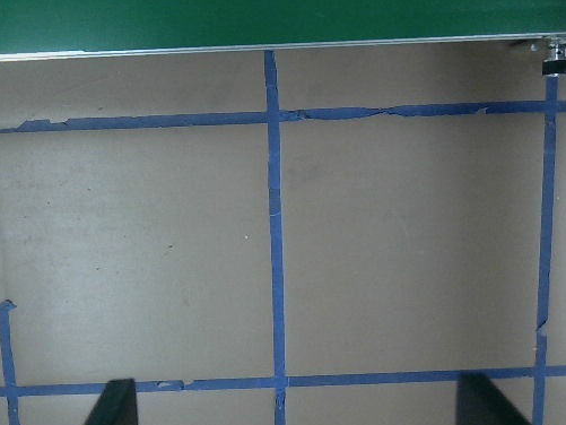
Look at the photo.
- Is the point at (x=268, y=16) or the point at (x=445, y=89) the nearer one?
- the point at (x=268, y=16)
- please estimate depth for the point at (x=385, y=154)
(in centimeters)
- 45.9 centimetres
- what depth is the point at (x=467, y=167) at
(in centimeters)
- 46.5 centimetres
- Estimate the camera's range to the point at (x=462, y=242). (in centimeters)
- 47.5 centimetres
- What distance separates the point at (x=385, y=154) from the point at (x=467, y=167) in centimeters?
- 7.3 centimetres
- I'd like to know the distance between the point at (x=445, y=89) and the point at (x=268, y=16). (in centimeters)
- 17.8 centimetres
- Estimate the camera's range to the point at (x=488, y=51). (in centimeters)
- 45.0 centimetres
